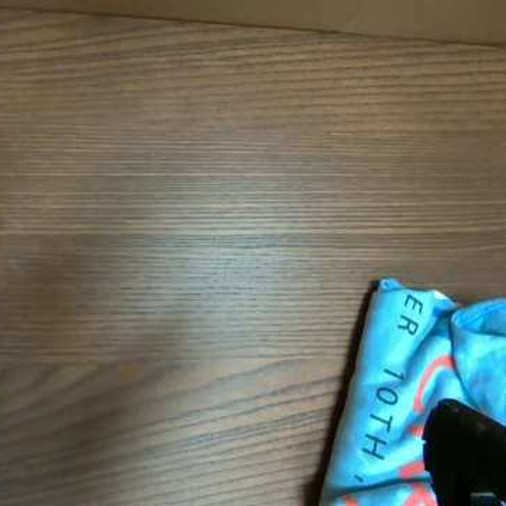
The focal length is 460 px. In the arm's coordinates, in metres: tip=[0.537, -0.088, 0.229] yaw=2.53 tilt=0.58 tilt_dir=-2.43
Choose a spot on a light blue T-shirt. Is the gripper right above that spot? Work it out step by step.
Light blue T-shirt: pixel (499, 353)
Where the gripper would land: (156, 336)
Offset right in the picture ≈ 0.219 m
Offset up in the picture ≈ -0.006 m
Picture right, in the arm's axes = (cos(yaw), sin(yaw)) = (cos(2.53), sin(2.53)) = (-0.819, 0.574)
Picture up, in the arm's axes = (-sin(yaw), cos(yaw)) = (-0.574, -0.819)
Move = offset right · picture right + offset up · picture up = 0.219 · (-0.819, 0.574) + (-0.006) · (-0.574, -0.819) = (-0.176, 0.131) m
New position = tip + move = (0.537, -0.088) + (-0.176, 0.131) = (0.361, 0.043) m
Distance to move = √((-0.176)² + 0.131²) = 0.219 m
Lined up (within 0.02 m)? 0.219 ≥ 0.02, so no
